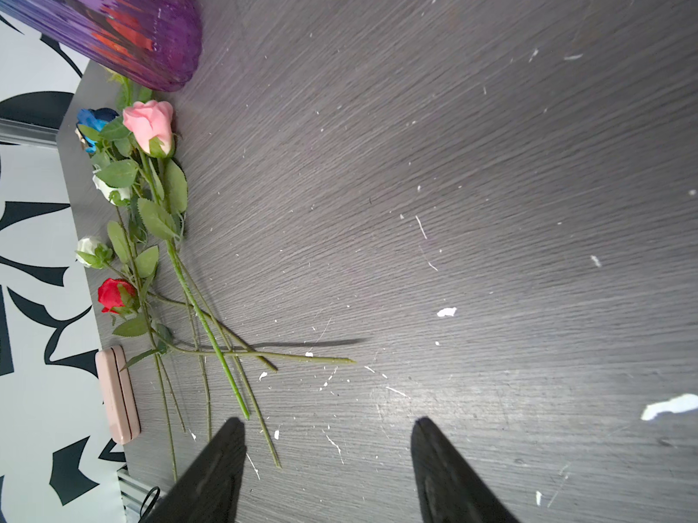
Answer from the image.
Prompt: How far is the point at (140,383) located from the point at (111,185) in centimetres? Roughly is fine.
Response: 34

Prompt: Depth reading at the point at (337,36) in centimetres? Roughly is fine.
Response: 23

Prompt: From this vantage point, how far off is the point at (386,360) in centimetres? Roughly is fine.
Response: 23

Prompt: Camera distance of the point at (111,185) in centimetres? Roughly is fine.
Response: 36

